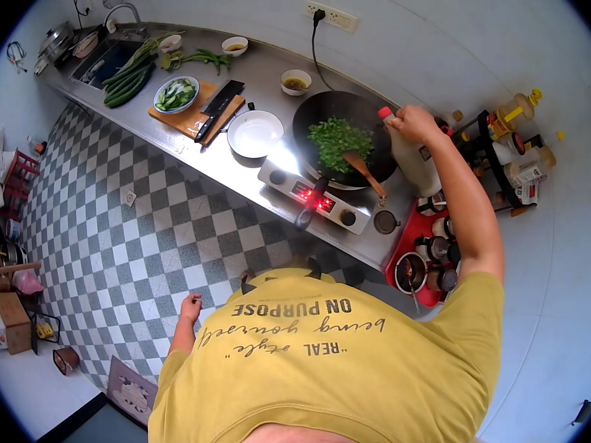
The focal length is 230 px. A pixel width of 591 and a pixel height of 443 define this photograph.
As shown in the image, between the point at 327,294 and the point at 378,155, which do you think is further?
the point at 378,155

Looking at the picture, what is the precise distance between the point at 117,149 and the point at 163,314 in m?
1.363

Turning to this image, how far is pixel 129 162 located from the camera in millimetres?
1345

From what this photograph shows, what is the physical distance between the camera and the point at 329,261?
1359 millimetres

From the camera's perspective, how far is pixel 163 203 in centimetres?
135.9

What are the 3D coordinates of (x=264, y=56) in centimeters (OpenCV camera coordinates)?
(-14.1, -71.8, 79.3)

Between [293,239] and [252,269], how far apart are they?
32.0cm

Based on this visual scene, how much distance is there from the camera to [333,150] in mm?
632

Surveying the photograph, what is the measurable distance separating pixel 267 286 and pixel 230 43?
0.952 m

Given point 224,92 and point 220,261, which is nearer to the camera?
point 224,92

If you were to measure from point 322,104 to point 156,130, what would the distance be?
1.947 ft

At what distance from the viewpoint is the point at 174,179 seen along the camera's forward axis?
4.525 feet

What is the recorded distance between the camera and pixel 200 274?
1323 mm

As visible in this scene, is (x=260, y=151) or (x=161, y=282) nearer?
(x=260, y=151)

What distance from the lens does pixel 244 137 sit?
682 mm

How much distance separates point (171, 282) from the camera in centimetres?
129.6

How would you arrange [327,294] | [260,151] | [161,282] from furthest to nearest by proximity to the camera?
[161,282] > [260,151] > [327,294]

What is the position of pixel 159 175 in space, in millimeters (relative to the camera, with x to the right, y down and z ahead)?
(-961, -322, 1375)

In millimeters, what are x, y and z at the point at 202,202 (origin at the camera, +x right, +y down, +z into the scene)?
(-604, -123, 1392)

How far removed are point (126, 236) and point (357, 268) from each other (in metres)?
1.588

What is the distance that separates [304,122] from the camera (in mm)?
603

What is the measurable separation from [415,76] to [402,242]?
22.71 inches

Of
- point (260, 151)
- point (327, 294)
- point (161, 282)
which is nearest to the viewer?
point (327, 294)
